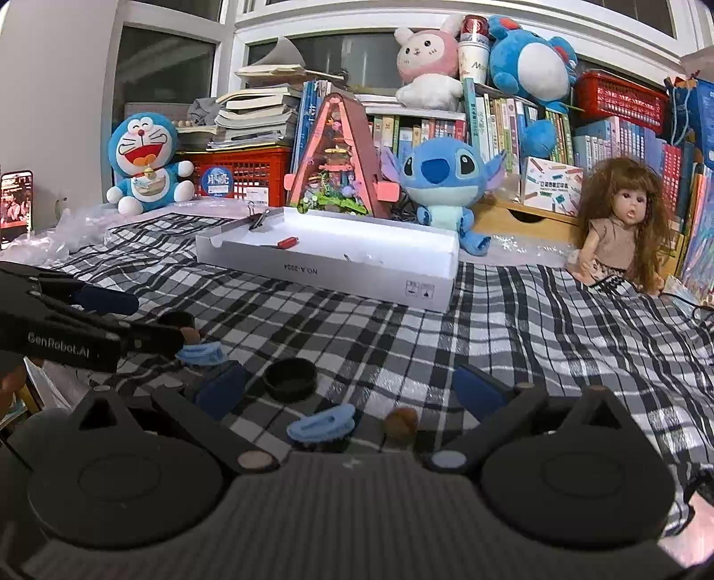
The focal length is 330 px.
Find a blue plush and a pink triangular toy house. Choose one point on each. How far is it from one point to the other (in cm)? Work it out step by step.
Blue plush: pixel (445, 176), depth: about 48.3 cm
Pink triangular toy house: pixel (338, 176), depth: about 56.7 cm
Offset across the image: about 17.0 cm
Depth offset = 56.7 - 48.3 = 8.4 cm
Distance = sqrt(offset across the image^2 + depth offset^2) = sqrt(17.0^2 + 8.4^2) = 19.0 cm
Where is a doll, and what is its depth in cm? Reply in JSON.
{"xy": [623, 220], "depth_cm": 40.2}
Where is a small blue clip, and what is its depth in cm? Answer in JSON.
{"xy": [333, 424], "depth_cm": 16.6}
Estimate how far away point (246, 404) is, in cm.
18.0
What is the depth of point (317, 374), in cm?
19.7
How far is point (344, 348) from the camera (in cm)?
23.9
